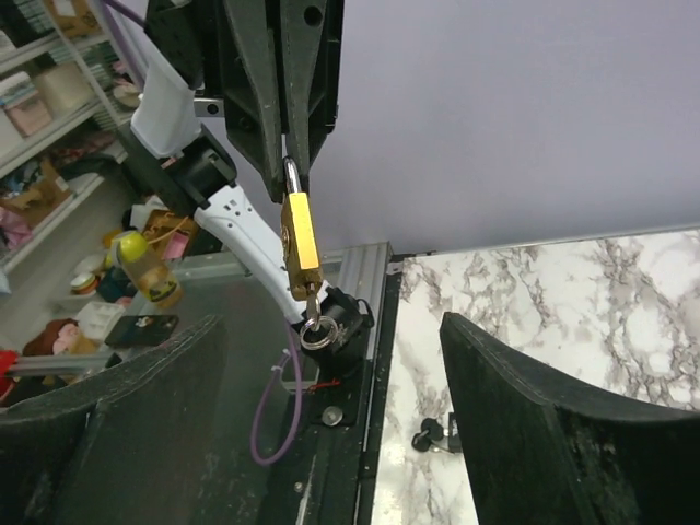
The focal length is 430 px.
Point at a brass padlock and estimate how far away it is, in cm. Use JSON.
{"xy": [302, 261], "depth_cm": 15.1}
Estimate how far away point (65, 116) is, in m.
2.134
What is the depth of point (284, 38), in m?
0.186
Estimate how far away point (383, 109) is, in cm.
67.9
